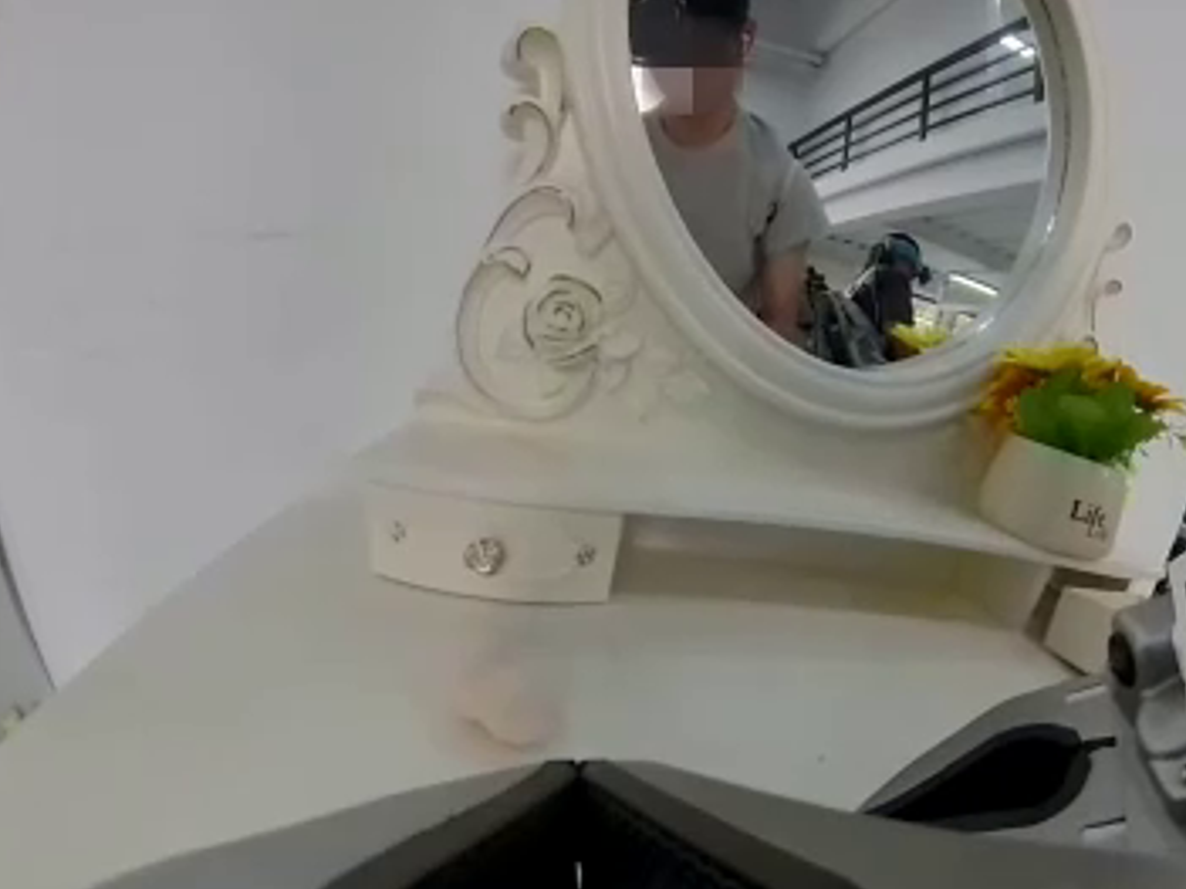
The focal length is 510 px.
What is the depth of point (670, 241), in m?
0.356
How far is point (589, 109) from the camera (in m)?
0.318
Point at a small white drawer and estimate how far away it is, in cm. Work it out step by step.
Pixel: (451, 545)
Opposite edges: (370, 533), (612, 564)
Apparent span = sqrt((612 - 370)^2 + (564 - 533)^2) = 244 px
Actual span ≈ 16.7 cm
Distance = focal length * actual span / apparent span = 510 * 16.7 / 244 = 34.9 cm
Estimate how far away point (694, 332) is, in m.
0.384
